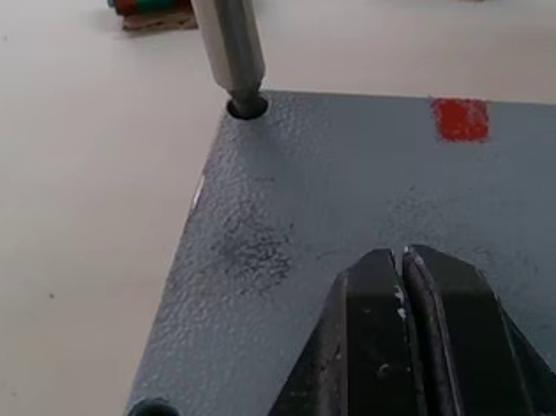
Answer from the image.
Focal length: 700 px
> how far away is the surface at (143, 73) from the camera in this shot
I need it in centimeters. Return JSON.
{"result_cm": 22.9}
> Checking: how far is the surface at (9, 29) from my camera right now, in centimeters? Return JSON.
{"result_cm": 25.0}
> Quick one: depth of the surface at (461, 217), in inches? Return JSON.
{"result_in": 4.4}
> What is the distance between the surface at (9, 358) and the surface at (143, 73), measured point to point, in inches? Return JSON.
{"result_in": 4.0}
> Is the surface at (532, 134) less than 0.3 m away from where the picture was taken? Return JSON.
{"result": true}
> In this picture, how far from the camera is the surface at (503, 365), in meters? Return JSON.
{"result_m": 0.068}
